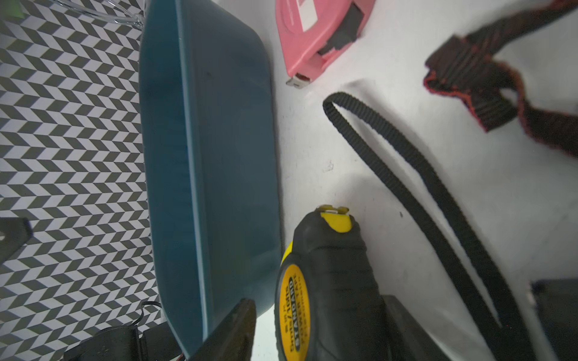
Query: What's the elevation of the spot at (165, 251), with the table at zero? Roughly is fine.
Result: Its height is 5 cm.
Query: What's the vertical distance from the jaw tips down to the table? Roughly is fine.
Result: I'd estimate 4 cm.
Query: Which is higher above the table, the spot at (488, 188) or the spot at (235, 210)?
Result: It's the spot at (235, 210).
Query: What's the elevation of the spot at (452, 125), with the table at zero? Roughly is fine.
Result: Its height is 0 cm.
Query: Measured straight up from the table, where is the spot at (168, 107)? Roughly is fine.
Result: It's 4 cm up.
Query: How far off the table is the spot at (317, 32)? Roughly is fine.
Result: It's 2 cm up.
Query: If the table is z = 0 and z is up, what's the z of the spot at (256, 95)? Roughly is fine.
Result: It's 2 cm up.
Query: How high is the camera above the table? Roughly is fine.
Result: It's 10 cm up.
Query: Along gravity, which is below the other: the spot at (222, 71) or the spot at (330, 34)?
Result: The spot at (330, 34) is lower.
